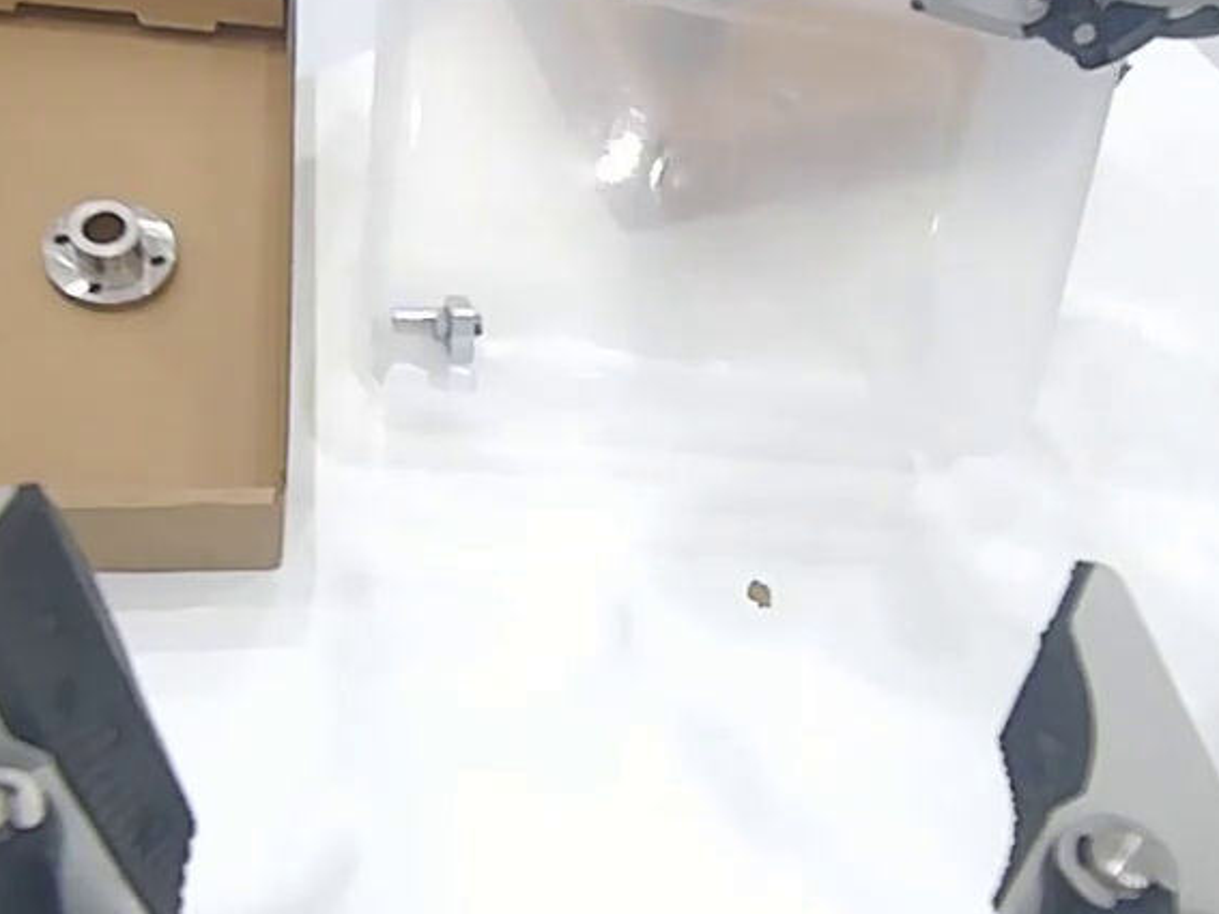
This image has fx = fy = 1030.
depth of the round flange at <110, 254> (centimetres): 44.5
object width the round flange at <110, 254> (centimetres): 5.7
